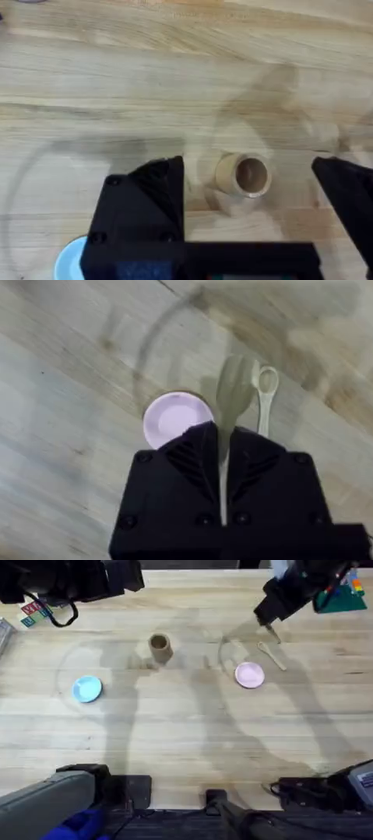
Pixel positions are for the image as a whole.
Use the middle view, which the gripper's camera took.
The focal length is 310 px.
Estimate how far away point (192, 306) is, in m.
0.315
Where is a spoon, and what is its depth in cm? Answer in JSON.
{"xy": [267, 399], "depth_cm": 35.0}
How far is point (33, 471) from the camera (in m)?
0.366
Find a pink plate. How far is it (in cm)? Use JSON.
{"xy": [174, 417], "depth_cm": 34.8}
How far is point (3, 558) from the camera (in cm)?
40.1
